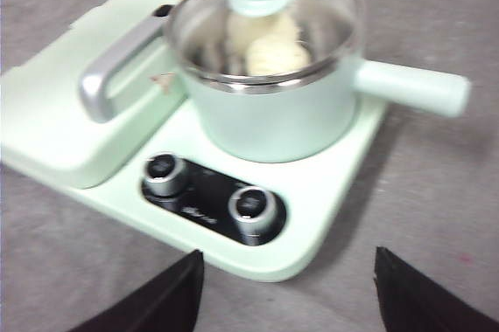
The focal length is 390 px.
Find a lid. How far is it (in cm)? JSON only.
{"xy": [265, 26], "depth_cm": 34.4}
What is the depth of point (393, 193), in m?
0.372
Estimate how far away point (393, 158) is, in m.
0.397
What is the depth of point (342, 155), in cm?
33.7
